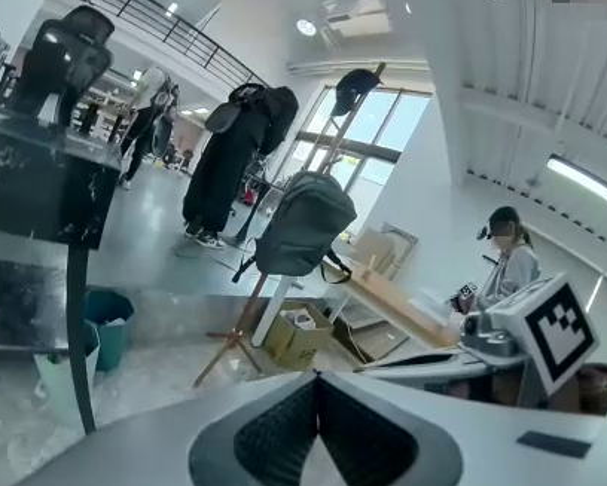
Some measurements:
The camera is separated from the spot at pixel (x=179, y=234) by 1756 mm.
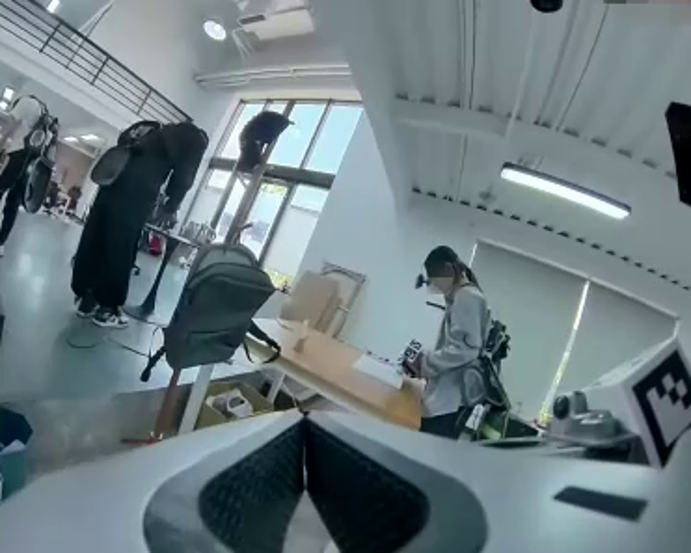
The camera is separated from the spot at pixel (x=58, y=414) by 676 mm.
